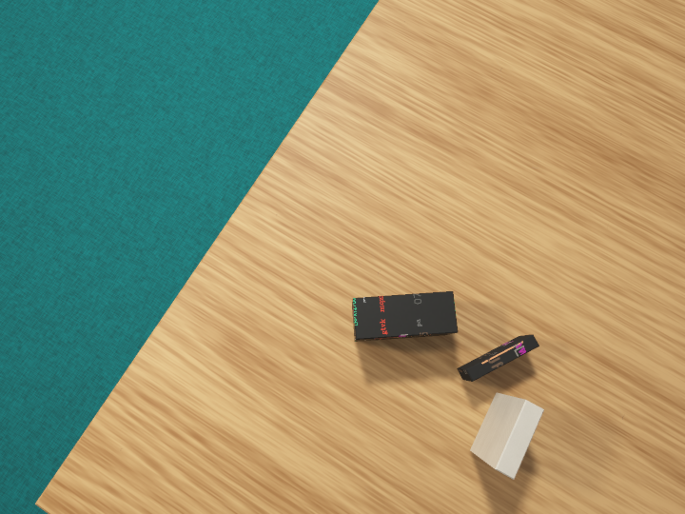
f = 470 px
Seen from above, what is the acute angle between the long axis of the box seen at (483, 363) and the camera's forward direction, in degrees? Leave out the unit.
65
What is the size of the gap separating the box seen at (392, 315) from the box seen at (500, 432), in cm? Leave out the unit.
6.1
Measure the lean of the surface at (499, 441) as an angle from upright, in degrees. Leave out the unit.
0
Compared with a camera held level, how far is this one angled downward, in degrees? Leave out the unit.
78
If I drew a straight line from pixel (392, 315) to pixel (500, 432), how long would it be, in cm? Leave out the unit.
11.2
